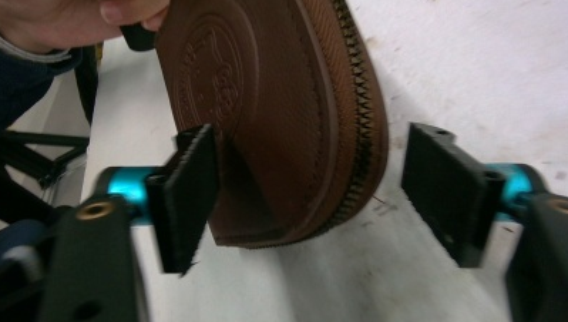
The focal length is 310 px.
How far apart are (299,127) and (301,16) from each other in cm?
3.1

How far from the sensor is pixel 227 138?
0.12 m

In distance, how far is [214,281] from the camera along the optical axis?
133mm

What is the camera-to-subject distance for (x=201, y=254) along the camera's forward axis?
143mm

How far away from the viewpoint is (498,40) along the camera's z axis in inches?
5.77

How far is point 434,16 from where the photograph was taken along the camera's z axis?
0.17 meters

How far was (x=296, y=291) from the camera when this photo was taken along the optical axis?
117mm

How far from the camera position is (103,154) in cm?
22.3

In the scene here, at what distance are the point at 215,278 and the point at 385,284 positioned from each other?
2.77 inches

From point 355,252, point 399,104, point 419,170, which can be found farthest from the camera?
point 399,104

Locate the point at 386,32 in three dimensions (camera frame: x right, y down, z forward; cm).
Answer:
(6.0, -7.6, 18.1)

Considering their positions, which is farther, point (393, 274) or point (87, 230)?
point (393, 274)

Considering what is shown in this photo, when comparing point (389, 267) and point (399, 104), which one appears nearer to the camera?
point (389, 267)

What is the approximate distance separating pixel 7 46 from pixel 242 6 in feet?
0.64

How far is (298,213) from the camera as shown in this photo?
97 millimetres

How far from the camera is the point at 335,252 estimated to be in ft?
0.39

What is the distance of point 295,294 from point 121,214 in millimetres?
75

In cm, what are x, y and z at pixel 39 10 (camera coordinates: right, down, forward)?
(-14.3, -8.8, 18.1)

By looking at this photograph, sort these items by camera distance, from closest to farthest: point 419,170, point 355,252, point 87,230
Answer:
point 87,230 → point 419,170 → point 355,252

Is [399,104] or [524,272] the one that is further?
[399,104]

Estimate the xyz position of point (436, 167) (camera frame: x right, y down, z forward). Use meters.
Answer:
(0.042, 0.002, 0.085)

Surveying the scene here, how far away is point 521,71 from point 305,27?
0.11 metres

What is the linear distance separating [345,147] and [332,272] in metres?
0.06
